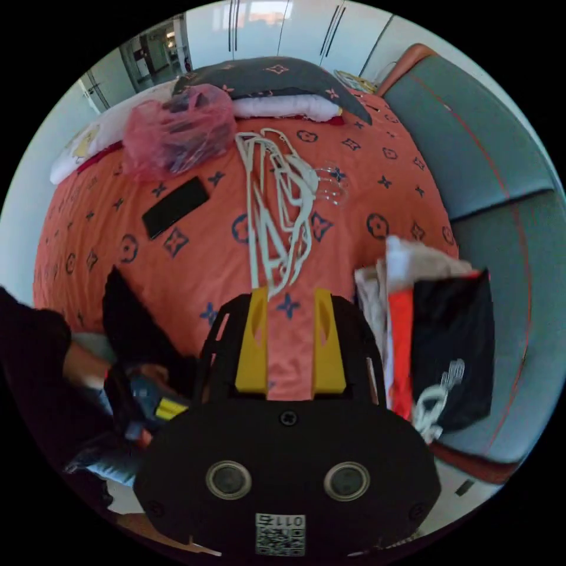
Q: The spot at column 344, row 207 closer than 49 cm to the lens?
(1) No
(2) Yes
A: 2
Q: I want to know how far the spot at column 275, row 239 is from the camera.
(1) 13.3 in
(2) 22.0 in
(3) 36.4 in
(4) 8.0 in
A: 1
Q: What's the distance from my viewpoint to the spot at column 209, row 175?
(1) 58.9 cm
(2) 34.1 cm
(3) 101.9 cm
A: 2
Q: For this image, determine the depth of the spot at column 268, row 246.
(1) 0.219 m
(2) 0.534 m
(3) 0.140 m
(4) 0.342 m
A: 4
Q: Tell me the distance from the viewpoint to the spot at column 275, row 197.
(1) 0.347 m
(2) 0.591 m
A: 1
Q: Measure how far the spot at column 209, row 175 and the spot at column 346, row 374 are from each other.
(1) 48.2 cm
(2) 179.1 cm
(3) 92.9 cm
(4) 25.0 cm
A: 1
